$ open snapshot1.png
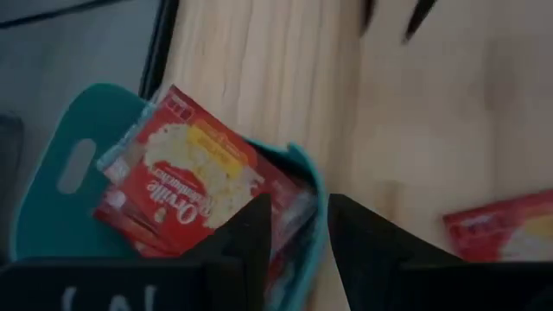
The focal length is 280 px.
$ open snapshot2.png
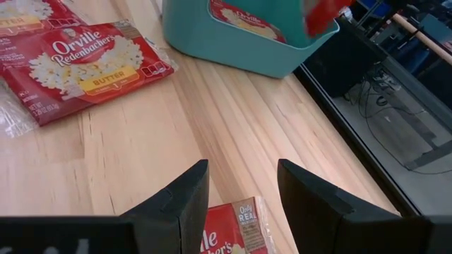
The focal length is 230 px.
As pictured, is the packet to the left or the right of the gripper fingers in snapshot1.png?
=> left
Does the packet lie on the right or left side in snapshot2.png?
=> left
